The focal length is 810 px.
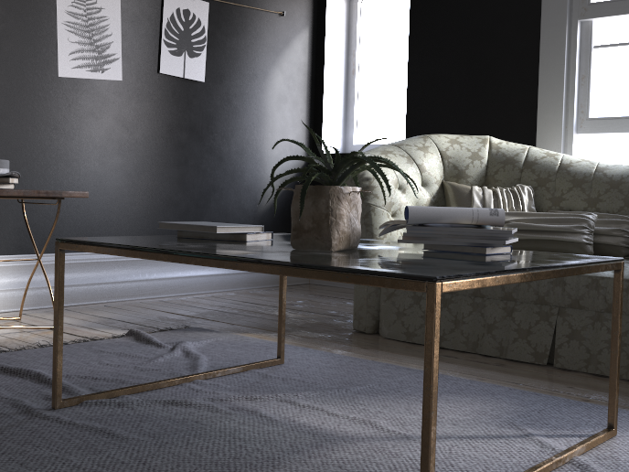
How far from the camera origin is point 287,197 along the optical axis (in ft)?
21.4

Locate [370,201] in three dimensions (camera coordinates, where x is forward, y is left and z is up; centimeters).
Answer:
(432, -30, 18)

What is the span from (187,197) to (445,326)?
2.46 meters

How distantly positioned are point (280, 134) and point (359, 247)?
12.9 ft

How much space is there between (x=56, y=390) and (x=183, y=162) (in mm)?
3214

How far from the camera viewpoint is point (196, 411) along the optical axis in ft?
8.81

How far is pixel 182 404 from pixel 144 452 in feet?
1.62

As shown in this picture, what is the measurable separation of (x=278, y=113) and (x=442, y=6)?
150 cm

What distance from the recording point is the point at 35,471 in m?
2.07

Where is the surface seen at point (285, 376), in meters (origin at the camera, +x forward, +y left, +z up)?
(3.24, 0.11, -0.56)

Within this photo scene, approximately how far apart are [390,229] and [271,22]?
4025mm

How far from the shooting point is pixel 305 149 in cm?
254

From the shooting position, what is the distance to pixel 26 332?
13.4 feet

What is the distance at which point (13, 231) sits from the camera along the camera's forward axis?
15.6 ft

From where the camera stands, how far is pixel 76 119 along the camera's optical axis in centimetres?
503

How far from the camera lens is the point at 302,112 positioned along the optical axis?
661 centimetres

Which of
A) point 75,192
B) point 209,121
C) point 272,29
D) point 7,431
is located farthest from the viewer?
point 272,29

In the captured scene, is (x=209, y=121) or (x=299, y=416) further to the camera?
(x=209, y=121)

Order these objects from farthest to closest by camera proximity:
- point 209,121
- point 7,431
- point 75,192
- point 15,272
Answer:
point 209,121
point 15,272
point 75,192
point 7,431

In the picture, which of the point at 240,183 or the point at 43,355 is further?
the point at 240,183

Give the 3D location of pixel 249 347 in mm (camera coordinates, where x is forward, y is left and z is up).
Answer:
(3833, 308, -523)

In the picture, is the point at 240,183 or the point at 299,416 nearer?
the point at 299,416

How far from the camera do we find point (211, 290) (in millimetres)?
5917
